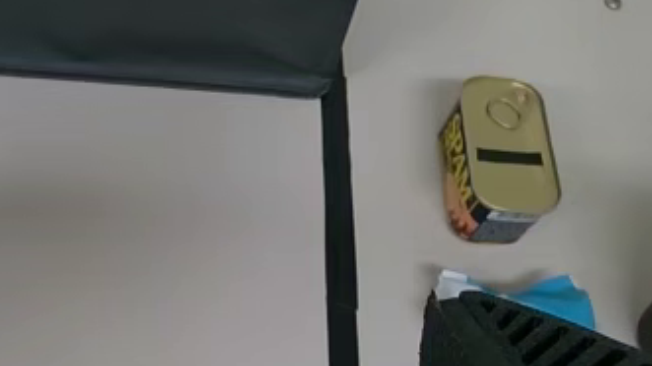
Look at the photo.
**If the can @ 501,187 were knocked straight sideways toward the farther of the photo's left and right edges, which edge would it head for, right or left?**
Left

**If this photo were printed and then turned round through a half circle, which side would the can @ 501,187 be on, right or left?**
Left

